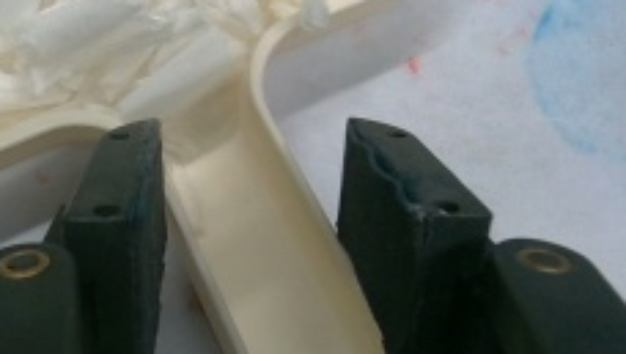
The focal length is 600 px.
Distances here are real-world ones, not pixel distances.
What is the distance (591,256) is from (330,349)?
0.068 metres

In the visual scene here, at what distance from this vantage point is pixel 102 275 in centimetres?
6.5

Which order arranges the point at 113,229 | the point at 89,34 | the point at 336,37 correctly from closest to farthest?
the point at 113,229 → the point at 89,34 → the point at 336,37

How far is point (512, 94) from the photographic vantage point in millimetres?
149

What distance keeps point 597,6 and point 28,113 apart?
0.451ft

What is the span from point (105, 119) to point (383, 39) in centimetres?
7.2

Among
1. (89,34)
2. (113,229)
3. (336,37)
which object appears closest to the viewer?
(113,229)

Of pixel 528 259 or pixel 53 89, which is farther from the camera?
pixel 53 89

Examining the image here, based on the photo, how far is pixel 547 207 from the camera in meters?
0.145

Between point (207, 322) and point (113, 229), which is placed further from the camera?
point (207, 322)

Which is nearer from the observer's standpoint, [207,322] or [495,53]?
[207,322]

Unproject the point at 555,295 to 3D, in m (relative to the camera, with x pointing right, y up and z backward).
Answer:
(0.024, -0.012, -0.062)

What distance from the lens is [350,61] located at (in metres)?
0.140

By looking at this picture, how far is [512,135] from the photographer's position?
0.146 meters

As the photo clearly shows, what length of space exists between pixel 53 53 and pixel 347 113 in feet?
0.215

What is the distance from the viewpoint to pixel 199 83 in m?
0.103

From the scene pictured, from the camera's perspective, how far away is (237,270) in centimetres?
10.9

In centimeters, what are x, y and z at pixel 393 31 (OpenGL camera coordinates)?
(1.8, 3.4, -14.5)

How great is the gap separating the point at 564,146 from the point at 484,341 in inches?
3.80

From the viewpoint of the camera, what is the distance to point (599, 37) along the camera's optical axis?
0.523 feet

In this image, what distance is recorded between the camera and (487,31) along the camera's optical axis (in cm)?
15.1

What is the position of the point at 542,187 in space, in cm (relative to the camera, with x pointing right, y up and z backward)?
(5.1, -0.3, -14.5)

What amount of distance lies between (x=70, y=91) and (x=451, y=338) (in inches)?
2.93
